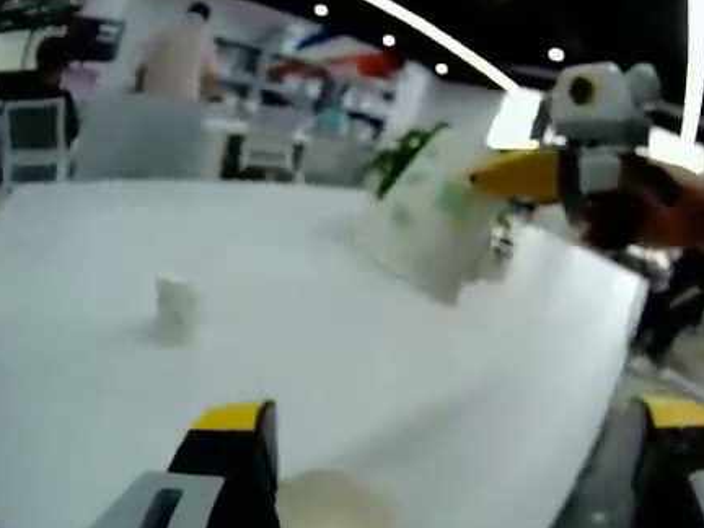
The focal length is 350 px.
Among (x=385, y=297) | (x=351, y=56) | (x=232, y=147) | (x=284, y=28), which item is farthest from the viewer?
(x=351, y=56)

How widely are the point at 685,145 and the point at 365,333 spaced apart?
5680mm

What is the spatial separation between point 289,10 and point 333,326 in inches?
219.99

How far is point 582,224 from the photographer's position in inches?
8.86

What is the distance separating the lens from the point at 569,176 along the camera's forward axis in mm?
161

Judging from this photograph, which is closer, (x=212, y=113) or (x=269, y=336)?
(x=269, y=336)

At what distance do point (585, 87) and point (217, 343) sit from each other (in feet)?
1.549

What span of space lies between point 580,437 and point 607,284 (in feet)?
3.297

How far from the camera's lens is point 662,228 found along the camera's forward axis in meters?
0.196

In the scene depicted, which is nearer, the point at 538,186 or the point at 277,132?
the point at 538,186

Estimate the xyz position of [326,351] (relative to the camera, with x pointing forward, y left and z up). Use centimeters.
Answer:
(45.6, 3.7, -11.5)

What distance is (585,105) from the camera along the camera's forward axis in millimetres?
196

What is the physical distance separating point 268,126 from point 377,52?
382.5cm

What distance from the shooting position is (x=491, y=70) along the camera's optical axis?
4.732m

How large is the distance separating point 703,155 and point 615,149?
563.8 centimetres

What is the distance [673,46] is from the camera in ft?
5.765

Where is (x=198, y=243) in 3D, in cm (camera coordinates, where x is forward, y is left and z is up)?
(65.1, 31.5, 3.8)

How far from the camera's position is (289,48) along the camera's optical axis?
4601mm

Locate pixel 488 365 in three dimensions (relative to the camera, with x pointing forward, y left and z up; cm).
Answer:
(48.6, -20.2, -15.9)

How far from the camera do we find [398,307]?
610mm

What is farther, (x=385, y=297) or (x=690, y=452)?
(x=385, y=297)

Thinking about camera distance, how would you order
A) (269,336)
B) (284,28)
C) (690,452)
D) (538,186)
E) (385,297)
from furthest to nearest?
(284,28), (385,297), (269,336), (538,186), (690,452)

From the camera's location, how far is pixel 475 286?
2.531ft
